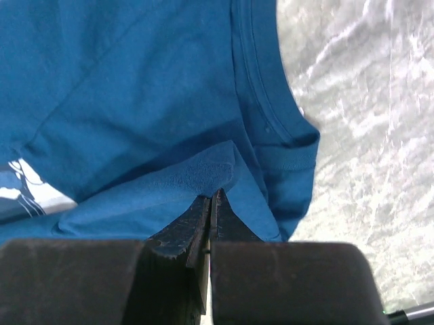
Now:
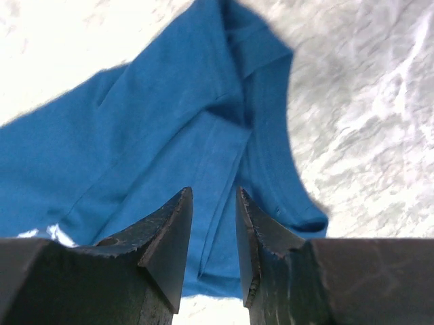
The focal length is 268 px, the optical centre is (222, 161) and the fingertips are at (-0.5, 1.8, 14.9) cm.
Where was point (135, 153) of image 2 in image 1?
[110, 62]
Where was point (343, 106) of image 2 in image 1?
[332, 10]
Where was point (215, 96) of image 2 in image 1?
out of view
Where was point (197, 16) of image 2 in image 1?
out of view
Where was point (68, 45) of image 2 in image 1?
out of view
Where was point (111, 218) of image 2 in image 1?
[83, 143]
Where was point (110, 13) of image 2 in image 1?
out of view
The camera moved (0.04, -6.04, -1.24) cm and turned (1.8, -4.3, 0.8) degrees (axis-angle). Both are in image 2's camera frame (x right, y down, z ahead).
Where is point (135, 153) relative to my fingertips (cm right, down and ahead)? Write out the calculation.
In image 1: (110, 62)
Lens distortion: small
Corrected for the turn = (110, 62) rotated by (-1.8, 4.3, -0.8) degrees = (133, 75)
Shift in y = 75 - 153 = -78 px
Pixels from centre = 75 - 161 = -86 px
Depth = (focal length × move down - pixels from centre × move ahead) / shift = (268 × (-6.04) - (-86) × (-1.24)) / (-78) = (-1618.72 - 106.64) / (-78) = -1725.36 / (-78) = 22.1 cm
Right of the camera = (x - centre x) × depth / focal length = (135 - 222) × 22.1 / 268 = -7.2 cm
Down from the camera = (y - centre y) × depth / focal length = (153 - 161) × 22.1 / 268 = -0.7 cm
From the fingertips = (right, down, depth) - fingertips = (-7.2, -0.7, 22.1) - (-0.5, 1.8, 14.9) = (-6.7, -2.5, 7.2) cm
Between the fingers? no
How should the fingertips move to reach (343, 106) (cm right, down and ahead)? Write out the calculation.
In image 1: (332, 10)
Lens distortion: small
Corrected for the turn = (332, 10) rotated by (-1.8, 4.3, -0.8) degrees = (352, 14)
Shift in y = 14 - 106 = -92 px
Pixels from centre = 14 - 161 = -147 px
Depth = (focal length × move down - pixels from centre × move ahead) / shift = (268 × (-6.04) - (-147) × (-1.24)) / (-92) = (-1618.72 - 182.28) / (-92) = -1801 / (-92) = 19.6 cm
Right of the camera = (x - centre x) × depth / focal length = (343 - 222) × 19.6 / 268 = 8.8 cm
Down from the camera = (y - centre y) × depth / focal length = (106 - 161) × 19.6 / 268 = -4.0 cm
From the fingertips = (right, down, depth) - fingertips = (8.8, -4.0, 19.6) - (-0.5, 1.8, 14.9) = (9.3, -5.8, 4.7) cm
Between the fingers? no
